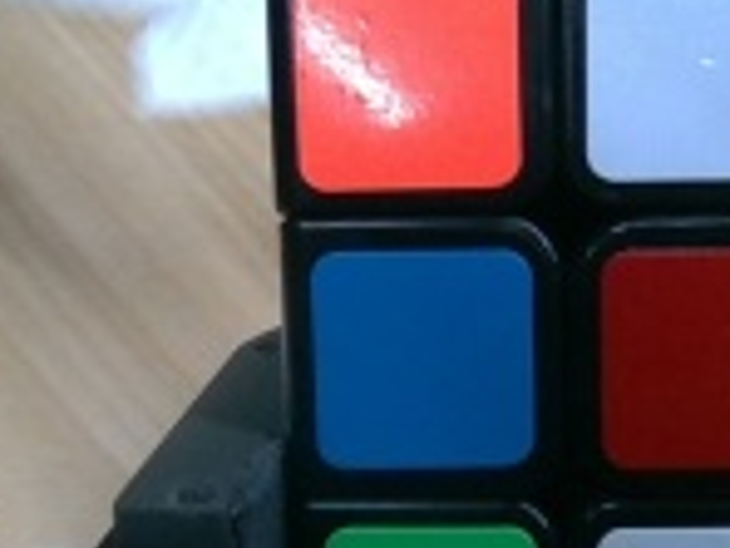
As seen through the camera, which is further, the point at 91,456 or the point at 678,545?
the point at 91,456

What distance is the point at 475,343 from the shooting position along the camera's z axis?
0.075m

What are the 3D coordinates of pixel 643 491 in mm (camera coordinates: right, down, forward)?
(20, 16, 74)

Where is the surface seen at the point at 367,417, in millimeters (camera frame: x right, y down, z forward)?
(1, 10, 77)

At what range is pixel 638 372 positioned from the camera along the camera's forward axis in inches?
2.88

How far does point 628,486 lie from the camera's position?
74 mm

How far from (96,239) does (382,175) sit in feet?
0.385

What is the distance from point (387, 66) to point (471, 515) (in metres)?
0.032

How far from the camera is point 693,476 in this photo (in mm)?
73

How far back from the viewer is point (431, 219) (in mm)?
75

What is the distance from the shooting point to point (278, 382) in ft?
0.298

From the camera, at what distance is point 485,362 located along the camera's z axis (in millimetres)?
75

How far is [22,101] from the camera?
0.667 ft

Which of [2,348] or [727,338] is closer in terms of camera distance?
[727,338]

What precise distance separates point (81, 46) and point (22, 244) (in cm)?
5.4

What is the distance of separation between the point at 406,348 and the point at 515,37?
0.074 ft

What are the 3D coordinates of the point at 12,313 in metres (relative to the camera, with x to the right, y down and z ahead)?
(-0.050, 0.006, 0.171)

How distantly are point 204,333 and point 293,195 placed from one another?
10.2cm

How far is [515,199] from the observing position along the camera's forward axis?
7.4cm

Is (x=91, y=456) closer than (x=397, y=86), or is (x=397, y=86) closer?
(x=397, y=86)
